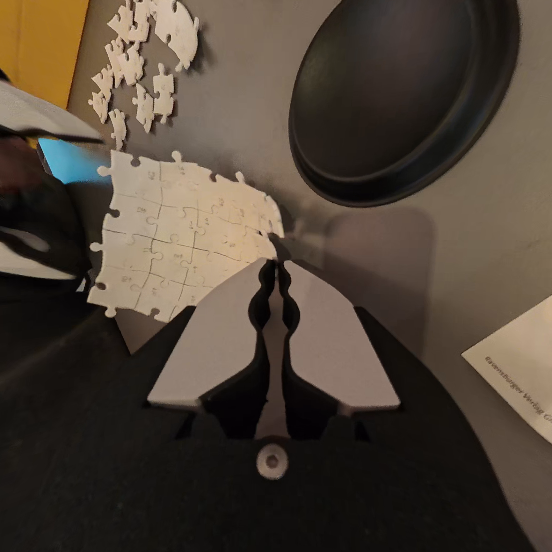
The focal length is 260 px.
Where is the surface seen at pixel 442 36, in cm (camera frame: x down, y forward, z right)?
(-8.0, 9.0, 5.6)

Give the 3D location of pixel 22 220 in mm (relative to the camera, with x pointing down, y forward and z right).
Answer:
(-59, 283, -277)

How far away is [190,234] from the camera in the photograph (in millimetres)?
164

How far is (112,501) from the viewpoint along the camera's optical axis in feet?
0.139

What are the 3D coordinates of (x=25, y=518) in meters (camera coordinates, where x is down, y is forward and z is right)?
(0.214, 0.217, -0.219)

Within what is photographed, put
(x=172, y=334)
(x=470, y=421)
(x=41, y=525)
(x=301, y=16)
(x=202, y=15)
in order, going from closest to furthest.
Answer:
(x=41, y=525)
(x=172, y=334)
(x=470, y=421)
(x=301, y=16)
(x=202, y=15)

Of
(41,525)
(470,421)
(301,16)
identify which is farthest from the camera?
(301,16)

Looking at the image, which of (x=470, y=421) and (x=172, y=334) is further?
(x=470, y=421)

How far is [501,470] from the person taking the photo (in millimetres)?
101

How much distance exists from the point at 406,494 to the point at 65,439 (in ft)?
1.143

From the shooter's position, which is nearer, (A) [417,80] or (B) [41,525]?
(B) [41,525]

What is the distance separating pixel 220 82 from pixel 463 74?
5.71 inches

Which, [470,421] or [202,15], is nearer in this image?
[470,421]

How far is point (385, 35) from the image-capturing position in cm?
10.0

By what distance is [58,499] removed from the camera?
45 millimetres

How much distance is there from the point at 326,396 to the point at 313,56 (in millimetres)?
141

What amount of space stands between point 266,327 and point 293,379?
0.106m

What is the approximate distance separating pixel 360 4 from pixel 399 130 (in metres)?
0.052

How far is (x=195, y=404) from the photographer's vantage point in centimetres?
6.2

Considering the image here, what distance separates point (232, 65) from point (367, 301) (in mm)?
167

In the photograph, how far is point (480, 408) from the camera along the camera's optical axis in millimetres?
103

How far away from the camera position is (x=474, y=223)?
100mm

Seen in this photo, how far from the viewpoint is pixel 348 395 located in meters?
0.064
